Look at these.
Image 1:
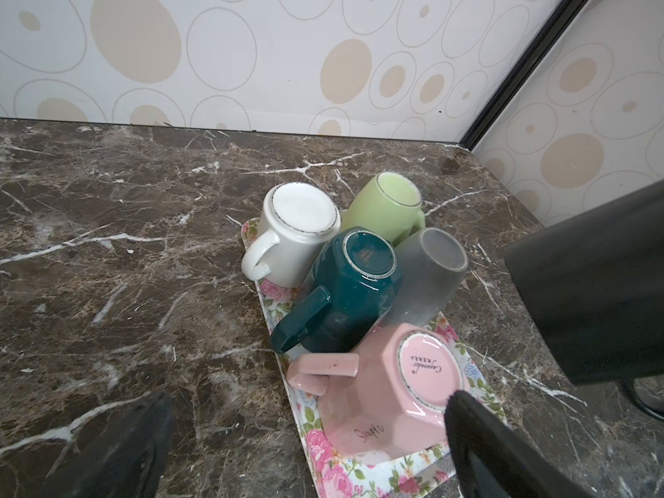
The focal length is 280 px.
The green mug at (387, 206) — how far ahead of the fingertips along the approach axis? 22.3 cm
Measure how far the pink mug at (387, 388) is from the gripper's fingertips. 9.7 cm
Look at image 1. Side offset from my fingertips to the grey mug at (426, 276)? 11.3 cm to the right
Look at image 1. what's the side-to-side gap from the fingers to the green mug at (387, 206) 8.8 cm to the right
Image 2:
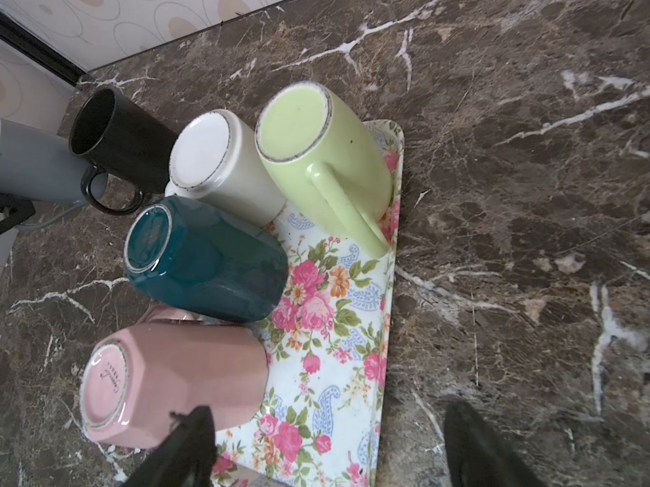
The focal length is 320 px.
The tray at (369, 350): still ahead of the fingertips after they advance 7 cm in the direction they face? Yes
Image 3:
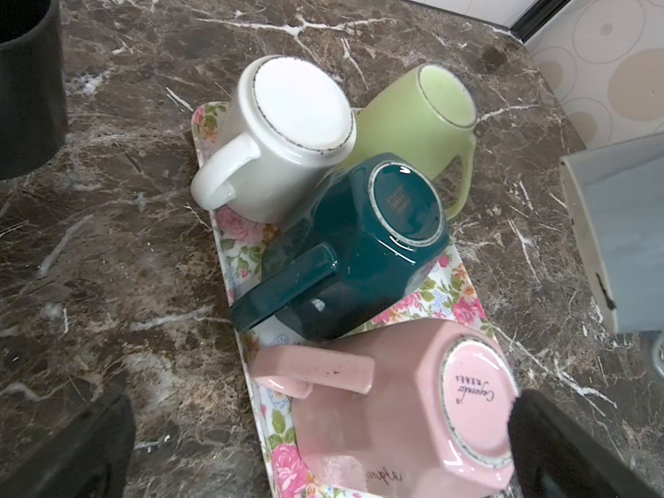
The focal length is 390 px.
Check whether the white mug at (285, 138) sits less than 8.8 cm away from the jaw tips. No
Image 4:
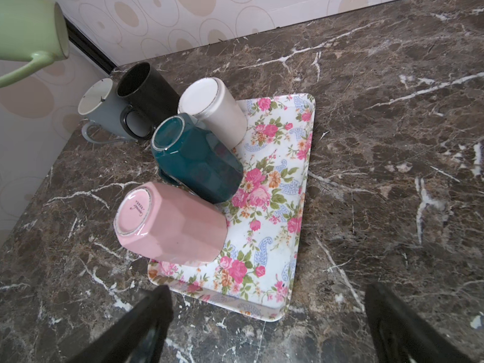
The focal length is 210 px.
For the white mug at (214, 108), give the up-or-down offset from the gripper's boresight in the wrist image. 3.7 cm up
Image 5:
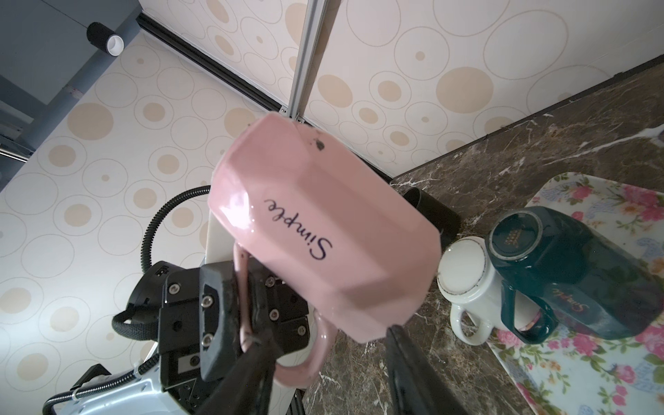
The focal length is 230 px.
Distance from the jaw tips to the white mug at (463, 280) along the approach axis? 14.3 cm
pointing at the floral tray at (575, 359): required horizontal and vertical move 23.3 cm to the right; 13.3 cm down
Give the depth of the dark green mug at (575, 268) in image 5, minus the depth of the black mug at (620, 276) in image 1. 5.3 cm
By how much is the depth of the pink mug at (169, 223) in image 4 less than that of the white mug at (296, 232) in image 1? 5.6 cm
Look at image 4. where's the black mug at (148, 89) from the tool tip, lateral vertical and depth 20.9 cm to the left; 5.3 cm up; 33.1 cm forward
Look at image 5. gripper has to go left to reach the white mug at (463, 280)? No
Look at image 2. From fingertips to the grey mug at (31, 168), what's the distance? 41.7 cm
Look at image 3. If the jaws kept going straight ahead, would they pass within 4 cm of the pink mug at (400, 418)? No
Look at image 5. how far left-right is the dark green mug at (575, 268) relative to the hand 19.1 cm to the right
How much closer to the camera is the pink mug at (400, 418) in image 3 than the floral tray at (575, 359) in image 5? 5.9 cm
